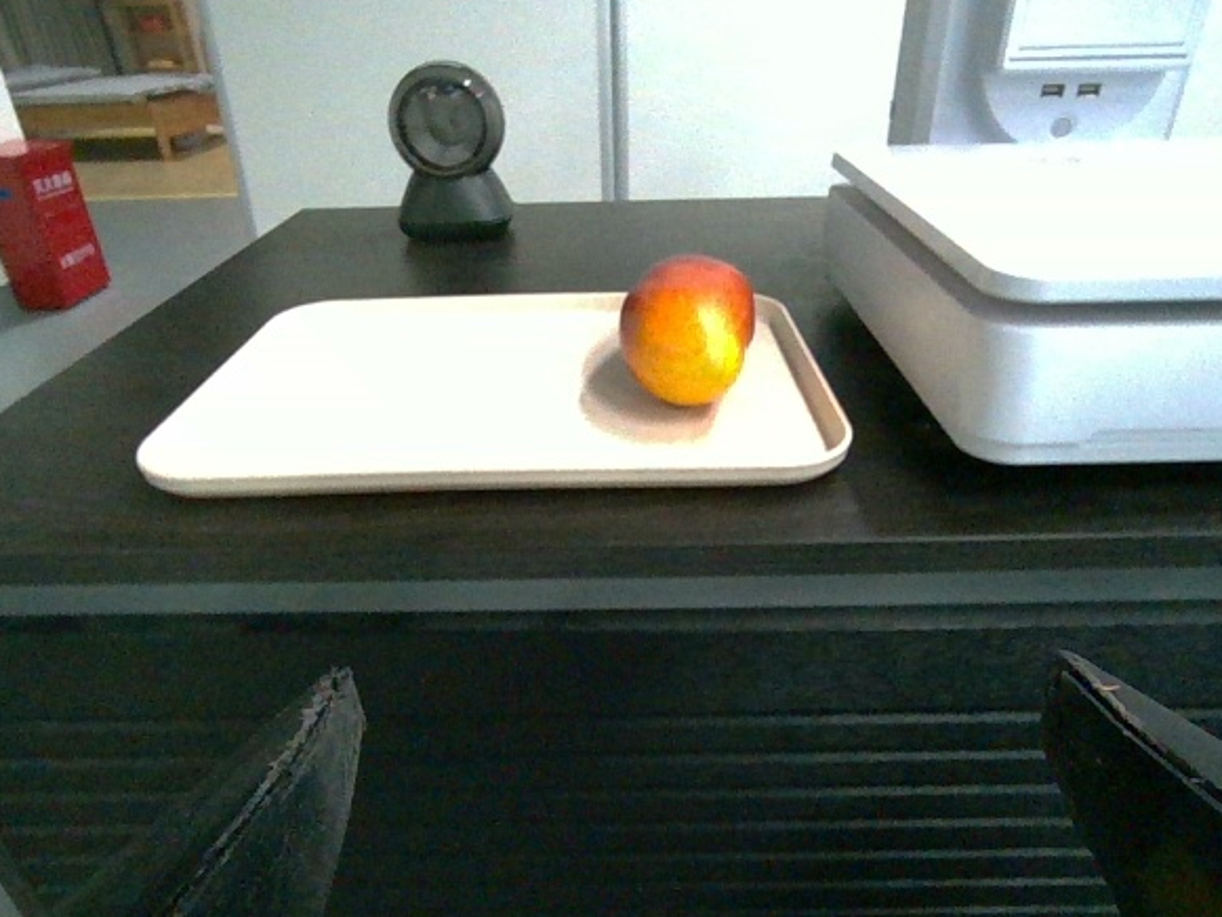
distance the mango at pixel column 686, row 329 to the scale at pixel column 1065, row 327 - 0.15 meters.
